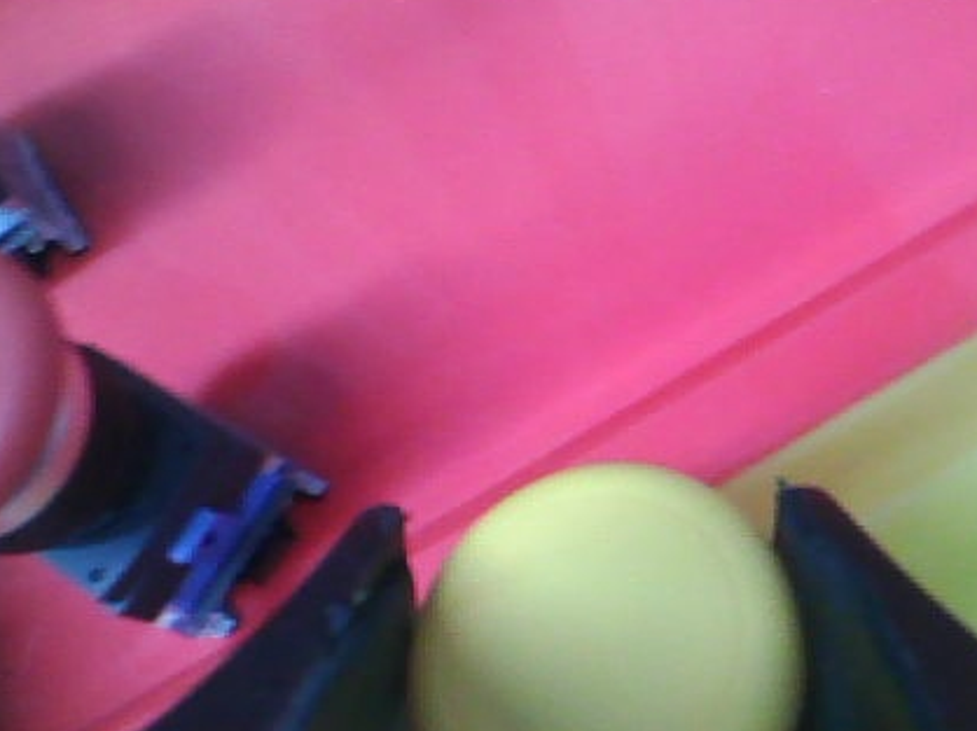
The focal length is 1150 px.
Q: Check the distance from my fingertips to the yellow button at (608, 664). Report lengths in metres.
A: 0.021 m.
